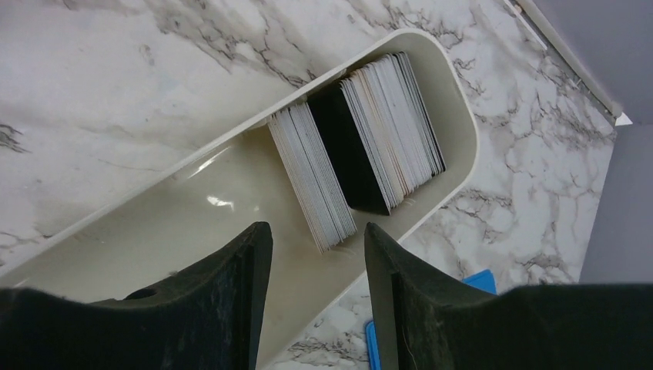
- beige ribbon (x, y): Not visible
